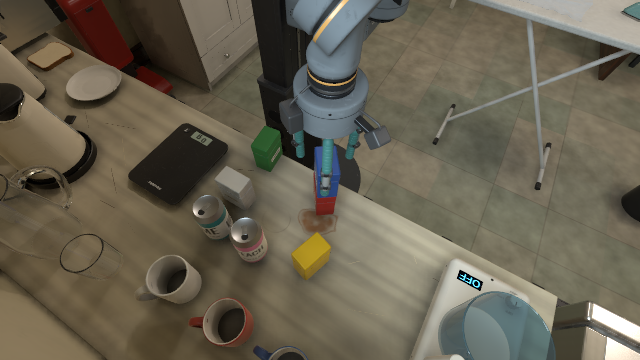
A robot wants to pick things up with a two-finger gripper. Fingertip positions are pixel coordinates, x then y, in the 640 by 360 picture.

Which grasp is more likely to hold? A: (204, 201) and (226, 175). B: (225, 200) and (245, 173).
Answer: B

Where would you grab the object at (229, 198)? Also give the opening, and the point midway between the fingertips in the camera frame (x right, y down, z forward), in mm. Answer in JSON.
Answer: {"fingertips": [[215, 190], [254, 182]], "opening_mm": 90, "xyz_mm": [-200, 14, 734]}

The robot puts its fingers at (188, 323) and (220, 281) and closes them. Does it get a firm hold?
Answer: No

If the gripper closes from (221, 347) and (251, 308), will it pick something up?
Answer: Yes

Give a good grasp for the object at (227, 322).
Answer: [[209, 344], [235, 297]]

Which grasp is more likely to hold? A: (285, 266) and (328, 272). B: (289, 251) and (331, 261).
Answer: B

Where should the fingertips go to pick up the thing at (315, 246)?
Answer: [[301, 239], [319, 273]]

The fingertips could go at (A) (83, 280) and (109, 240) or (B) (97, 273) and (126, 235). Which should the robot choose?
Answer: A

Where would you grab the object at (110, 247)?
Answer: [[83, 281], [115, 243]]

